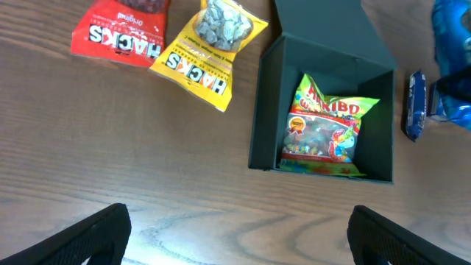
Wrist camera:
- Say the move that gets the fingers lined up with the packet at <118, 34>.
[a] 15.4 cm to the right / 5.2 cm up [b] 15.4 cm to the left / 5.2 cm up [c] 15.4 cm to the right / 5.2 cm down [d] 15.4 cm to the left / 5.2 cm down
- b
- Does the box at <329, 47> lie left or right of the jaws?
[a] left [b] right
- b
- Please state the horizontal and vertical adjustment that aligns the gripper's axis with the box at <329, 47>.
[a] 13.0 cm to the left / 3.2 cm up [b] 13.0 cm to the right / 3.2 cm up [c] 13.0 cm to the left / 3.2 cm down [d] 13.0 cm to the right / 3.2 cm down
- b
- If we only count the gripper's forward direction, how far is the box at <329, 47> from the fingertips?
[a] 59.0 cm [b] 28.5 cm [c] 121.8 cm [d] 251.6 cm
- b
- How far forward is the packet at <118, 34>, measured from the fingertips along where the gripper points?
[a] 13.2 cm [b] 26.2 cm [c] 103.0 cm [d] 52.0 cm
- b
